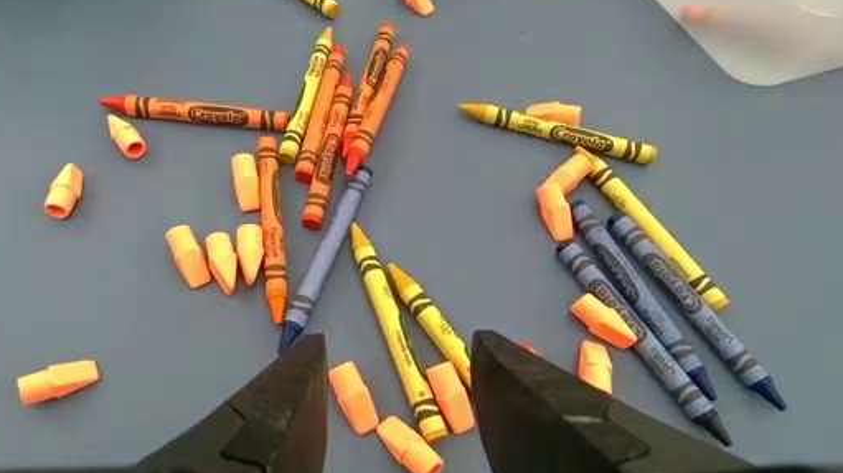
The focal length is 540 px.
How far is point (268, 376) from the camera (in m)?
0.084
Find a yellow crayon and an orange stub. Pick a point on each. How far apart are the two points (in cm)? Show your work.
Yellow crayon: pixel (416, 388), depth ≈ 19.0 cm
Orange stub: pixel (68, 185), depth ≈ 22.8 cm
Gap in the image plane ≈ 16.3 cm
Depth gap = 22.8 - 19.0 = 3.8 cm
Straight-line distance = sqrt(gap in the image plane^2 + depth gap^2) = sqrt(16.3^2 + 3.8^2) = 16.7 cm
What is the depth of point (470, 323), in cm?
21.0
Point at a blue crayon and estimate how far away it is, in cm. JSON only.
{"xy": [731, 350], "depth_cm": 20.3}
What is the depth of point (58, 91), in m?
0.268
